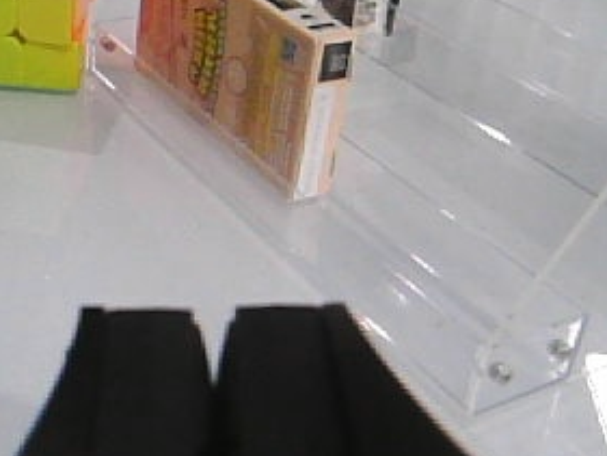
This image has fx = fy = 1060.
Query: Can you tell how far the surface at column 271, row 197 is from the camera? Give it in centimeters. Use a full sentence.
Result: Relative to the camera, the surface at column 271, row 197 sits at a depth of 50.8cm.
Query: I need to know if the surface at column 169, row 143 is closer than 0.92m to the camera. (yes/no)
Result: Yes
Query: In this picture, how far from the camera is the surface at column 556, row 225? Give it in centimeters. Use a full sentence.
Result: The estimated depth of the surface at column 556, row 225 from the camera is 52.8cm.
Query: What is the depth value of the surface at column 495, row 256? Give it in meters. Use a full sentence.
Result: The estimated depth of the surface at column 495, row 256 from the camera is 0.498m.
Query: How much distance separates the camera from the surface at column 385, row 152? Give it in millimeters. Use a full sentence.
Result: The surface at column 385, row 152 is at a depth of 562mm.
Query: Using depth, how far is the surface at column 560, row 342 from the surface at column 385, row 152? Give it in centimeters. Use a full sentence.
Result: The surface at column 560, row 342 and the surface at column 385, row 152 are 17.2cm apart.
